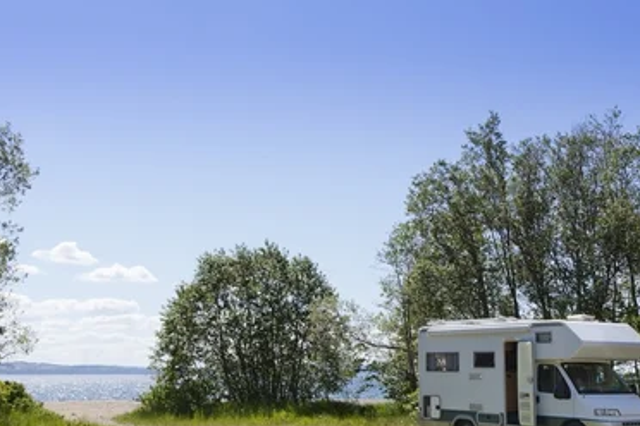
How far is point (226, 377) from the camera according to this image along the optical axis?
39.4 metres

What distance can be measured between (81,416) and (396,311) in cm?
1486

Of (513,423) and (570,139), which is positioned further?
(570,139)

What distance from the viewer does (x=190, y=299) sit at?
3937 cm

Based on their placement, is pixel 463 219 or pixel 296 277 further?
pixel 296 277

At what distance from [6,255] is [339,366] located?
55.5 feet

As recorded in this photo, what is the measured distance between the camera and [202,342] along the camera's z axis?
39313 millimetres

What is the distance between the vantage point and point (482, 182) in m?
33.4

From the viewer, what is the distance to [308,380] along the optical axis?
39.3 m

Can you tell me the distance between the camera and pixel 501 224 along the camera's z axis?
33025 millimetres

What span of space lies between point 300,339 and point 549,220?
1434cm

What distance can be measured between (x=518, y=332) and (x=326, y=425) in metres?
10.4

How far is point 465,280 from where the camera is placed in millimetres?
33415

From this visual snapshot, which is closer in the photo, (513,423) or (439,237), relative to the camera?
(513,423)

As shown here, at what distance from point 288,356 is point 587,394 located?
856 inches

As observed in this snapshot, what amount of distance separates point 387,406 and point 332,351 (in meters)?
3.77

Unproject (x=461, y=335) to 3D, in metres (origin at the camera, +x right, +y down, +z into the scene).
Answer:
(4.22, 3.66, 23.00)

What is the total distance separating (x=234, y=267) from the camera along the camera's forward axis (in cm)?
3978

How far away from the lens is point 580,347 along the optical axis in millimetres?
19627

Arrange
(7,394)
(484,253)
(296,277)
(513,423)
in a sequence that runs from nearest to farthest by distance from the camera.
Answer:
(513,423), (7,394), (484,253), (296,277)

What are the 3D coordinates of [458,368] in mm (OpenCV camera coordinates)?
(4120, 4632, 23019)

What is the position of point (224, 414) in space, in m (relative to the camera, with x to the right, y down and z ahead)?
(-4.24, 9.00, 34.47)

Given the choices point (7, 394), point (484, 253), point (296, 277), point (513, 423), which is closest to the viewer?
point (513, 423)
